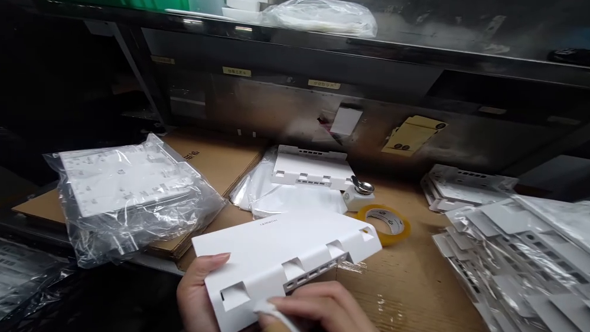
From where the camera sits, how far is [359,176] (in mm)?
666

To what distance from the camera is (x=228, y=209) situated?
0.418 meters

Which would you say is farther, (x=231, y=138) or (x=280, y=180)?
(x=231, y=138)

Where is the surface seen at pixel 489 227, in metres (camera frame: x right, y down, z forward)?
(0.319, 0.134, 0.301)

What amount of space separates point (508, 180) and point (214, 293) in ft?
2.649

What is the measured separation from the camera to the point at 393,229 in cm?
41.7

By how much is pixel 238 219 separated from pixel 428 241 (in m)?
0.450

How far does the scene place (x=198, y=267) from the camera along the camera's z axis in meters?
0.158

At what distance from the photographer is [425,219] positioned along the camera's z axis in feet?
1.581

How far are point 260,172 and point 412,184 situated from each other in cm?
50.5

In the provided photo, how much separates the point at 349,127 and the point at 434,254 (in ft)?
1.472

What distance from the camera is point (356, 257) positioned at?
0.226m

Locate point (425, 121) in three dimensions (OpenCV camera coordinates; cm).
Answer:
(32.3, -14.5, 49.3)

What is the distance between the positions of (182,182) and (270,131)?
1.409 feet

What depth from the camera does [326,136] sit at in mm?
570

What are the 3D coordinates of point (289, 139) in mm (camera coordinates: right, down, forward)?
(-23, -131, 730)

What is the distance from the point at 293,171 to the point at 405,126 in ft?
1.075

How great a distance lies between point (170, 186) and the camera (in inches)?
11.87

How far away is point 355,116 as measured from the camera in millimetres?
500
